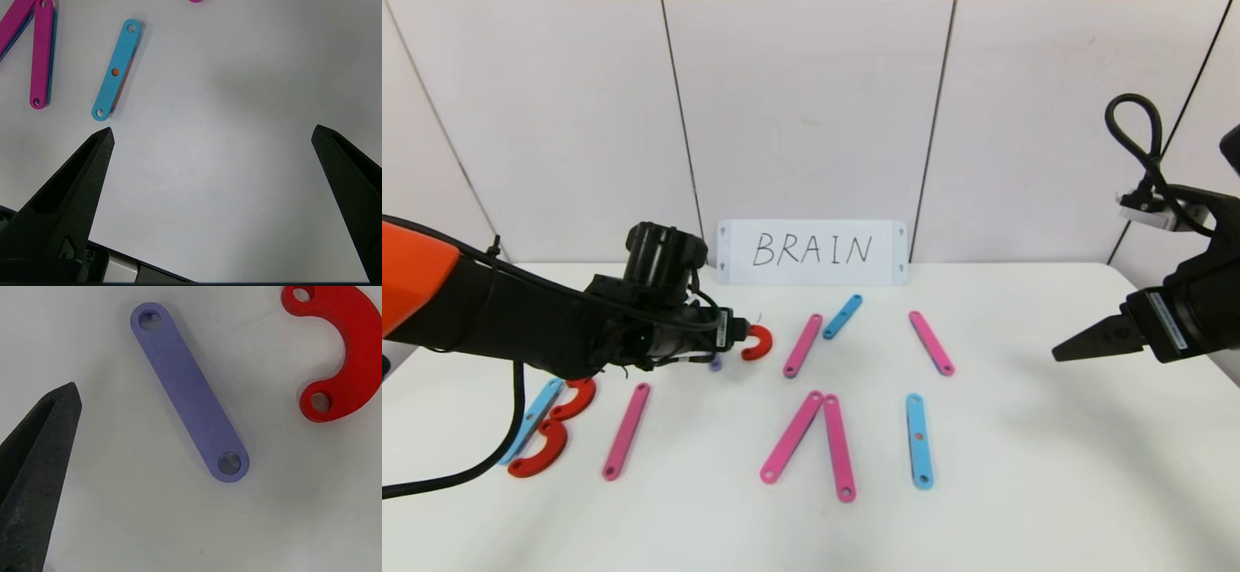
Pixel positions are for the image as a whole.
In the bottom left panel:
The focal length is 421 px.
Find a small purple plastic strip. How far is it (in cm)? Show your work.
Location: (189, 391)
Opposite edges: (141, 303), (238, 479)
Span in the image = √((238 - 141)² + (479 - 303)²) = 201 px
Physical span ≈ 8.8 cm
Distance from the camera = focal length × physical span / span in the image = 421 × 8.8 / 201 = 18.4 cm
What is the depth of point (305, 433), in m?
0.19
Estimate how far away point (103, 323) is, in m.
0.19
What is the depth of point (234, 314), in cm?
19.7
